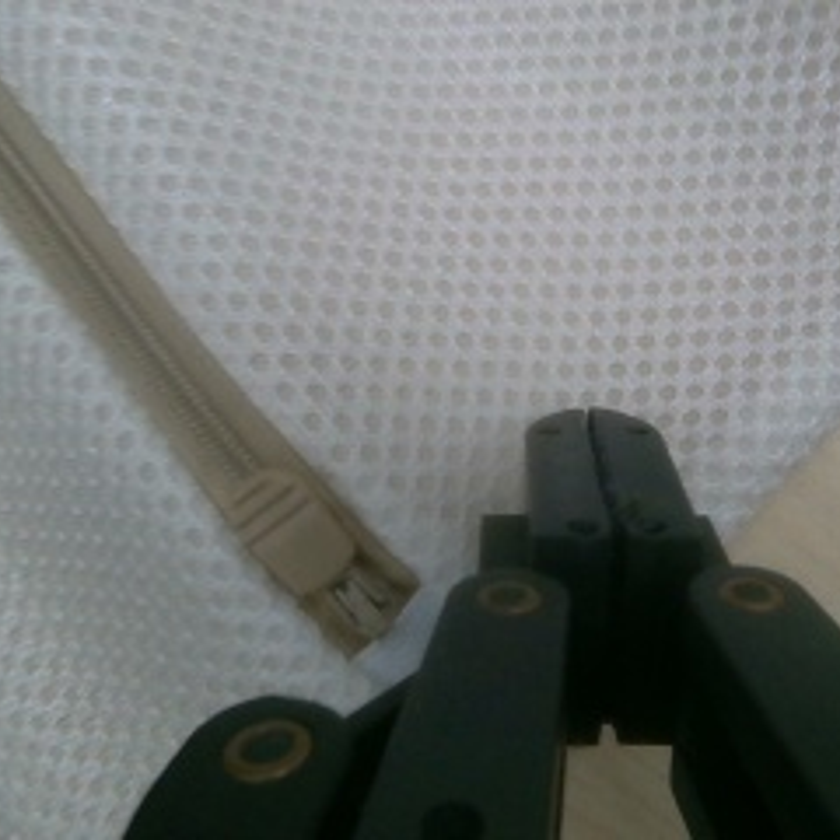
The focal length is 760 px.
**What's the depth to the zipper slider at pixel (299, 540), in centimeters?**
9.8 cm or so.

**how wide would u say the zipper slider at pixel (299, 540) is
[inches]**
Around 0.4 in across.

